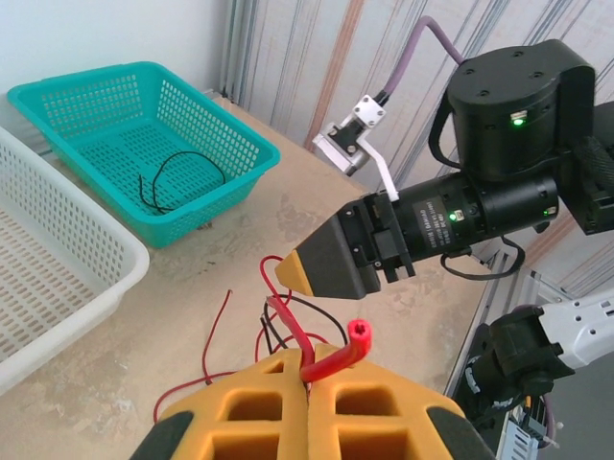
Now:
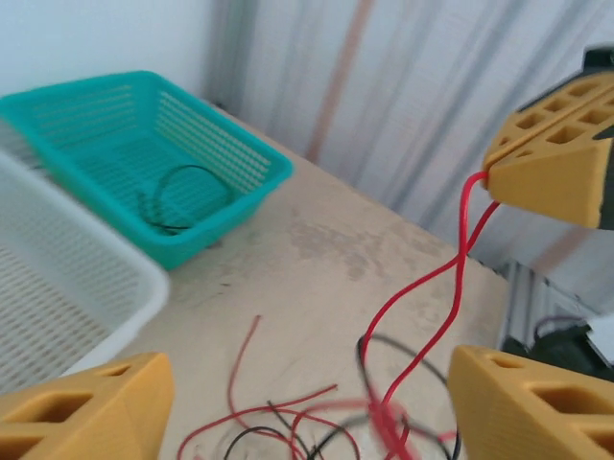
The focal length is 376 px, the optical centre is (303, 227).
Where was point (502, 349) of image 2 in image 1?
[474, 335]
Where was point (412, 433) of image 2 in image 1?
hidden
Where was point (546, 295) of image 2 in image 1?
[530, 286]
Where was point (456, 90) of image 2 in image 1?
[445, 83]
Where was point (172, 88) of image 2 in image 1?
[173, 78]
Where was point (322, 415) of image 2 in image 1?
hidden
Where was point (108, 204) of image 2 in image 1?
[103, 186]
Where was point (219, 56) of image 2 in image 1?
[223, 46]
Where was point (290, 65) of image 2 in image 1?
[289, 56]
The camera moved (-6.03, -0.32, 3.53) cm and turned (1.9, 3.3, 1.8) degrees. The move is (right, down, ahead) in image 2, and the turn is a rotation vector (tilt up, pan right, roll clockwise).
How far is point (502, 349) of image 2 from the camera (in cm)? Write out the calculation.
Match in image 1: (474, 335)
Lens distortion: small
Without the rotation = (474, 335) rotated by (-1.9, -3.3, -1.8) degrees = (453, 341)
Shift in x = 453 - 502 = -49 px
Pixels from centre = 453 - 303 = 150 px
Depth = (focal length · move right - pixels from centre · move ahead) / shift = (376 · (-6.03) - 150 · 3.53) / (-49) = (-2267.28 - 529.5) / (-49) = -2796.78 / (-49) = 57.1 cm
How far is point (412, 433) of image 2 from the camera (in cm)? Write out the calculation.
Match in image 1: hidden, so can't triangulate
Depth by eye ≈ 44.1 cm
